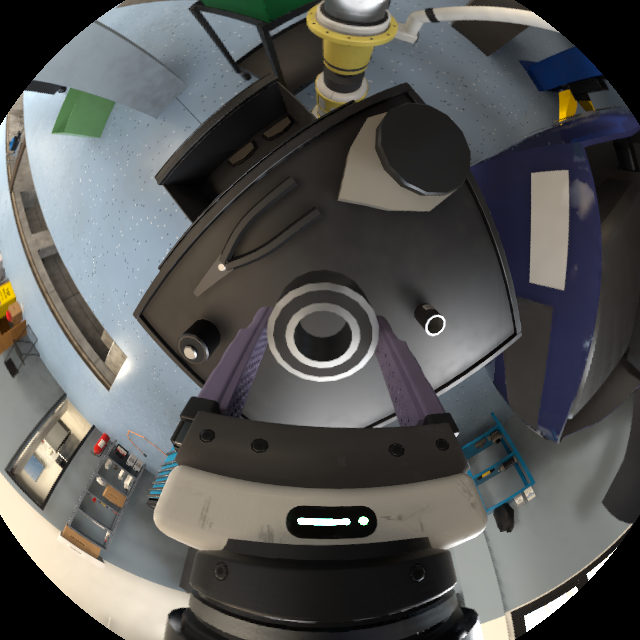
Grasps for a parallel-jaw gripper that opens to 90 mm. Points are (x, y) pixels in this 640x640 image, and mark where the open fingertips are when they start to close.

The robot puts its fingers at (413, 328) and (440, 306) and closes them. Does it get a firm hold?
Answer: Yes

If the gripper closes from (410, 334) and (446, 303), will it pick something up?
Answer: Yes

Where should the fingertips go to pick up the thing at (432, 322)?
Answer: [[412, 328], [438, 301]]

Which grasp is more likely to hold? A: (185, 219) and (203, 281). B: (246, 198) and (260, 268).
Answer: B

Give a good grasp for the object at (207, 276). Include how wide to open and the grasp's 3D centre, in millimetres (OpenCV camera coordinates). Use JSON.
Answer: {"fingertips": [[227, 224], [264, 270]], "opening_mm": 70, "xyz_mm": [-86, -83, 240]}

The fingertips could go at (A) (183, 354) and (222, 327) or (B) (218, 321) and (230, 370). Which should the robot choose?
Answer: A

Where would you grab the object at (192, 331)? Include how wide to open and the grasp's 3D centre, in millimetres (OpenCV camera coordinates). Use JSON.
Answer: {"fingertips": [[182, 322], [219, 357]], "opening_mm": 68, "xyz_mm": [-159, 28, 272]}

